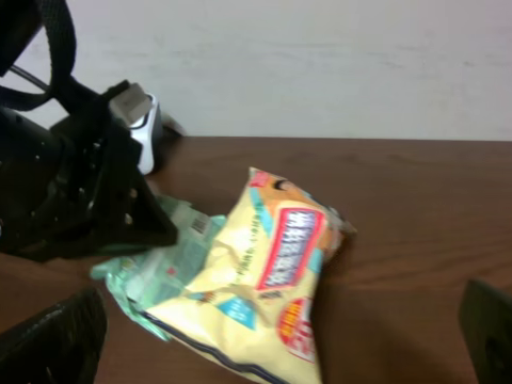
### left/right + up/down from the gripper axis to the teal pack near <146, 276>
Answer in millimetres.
left 101 and down 99

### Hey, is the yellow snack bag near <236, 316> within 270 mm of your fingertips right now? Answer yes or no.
yes

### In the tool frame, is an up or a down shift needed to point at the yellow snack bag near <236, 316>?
down

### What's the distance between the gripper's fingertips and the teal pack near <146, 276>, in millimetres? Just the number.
199

